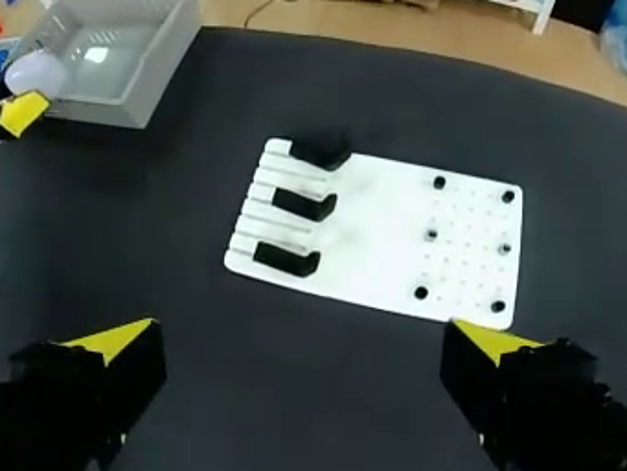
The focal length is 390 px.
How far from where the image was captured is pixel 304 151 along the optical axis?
0.399m

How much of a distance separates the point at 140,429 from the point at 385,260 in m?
0.311

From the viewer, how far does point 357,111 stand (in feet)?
1.468

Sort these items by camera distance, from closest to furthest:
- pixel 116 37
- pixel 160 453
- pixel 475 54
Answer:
pixel 160 453
pixel 116 37
pixel 475 54

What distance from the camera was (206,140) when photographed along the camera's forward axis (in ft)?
1.489

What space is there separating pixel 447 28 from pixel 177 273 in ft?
5.212

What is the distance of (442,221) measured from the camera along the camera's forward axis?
38.4 centimetres

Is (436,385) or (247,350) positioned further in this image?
(247,350)

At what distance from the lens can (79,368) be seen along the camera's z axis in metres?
0.069

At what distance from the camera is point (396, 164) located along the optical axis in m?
0.411

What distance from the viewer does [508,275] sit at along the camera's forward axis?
0.357m

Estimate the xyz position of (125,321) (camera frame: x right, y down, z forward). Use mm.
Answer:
(-203, 98, 384)

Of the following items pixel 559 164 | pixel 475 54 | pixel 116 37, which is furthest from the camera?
pixel 475 54

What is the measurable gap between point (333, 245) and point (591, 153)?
34.9 cm

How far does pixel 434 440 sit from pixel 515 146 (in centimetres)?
33.7

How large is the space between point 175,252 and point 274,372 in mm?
166

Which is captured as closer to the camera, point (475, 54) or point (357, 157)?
point (357, 157)

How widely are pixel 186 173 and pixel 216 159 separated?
4.0 cm

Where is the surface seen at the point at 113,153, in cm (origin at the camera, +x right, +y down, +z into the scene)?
(-26.9, -10.3, 46.3)

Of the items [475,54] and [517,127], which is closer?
[517,127]

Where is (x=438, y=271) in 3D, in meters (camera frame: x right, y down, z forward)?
(0.122, 0.037, 0.368)

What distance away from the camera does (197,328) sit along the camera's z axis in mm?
376

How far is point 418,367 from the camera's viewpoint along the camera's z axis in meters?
0.344
